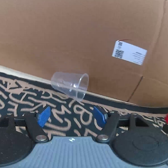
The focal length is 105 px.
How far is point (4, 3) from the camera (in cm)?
17.6
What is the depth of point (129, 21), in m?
0.161
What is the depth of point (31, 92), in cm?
23.6
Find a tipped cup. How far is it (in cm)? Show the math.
Location: (71, 86)
Opposite edges: (69, 96), (70, 73)
Apparent size = √((70 - 69)² + (96 - 73)²) = 23 px
Real size ≈ 5.4 cm
Depth = focal length × real size / apparent size = 105 × 5.4 / 23 = 24.7 cm
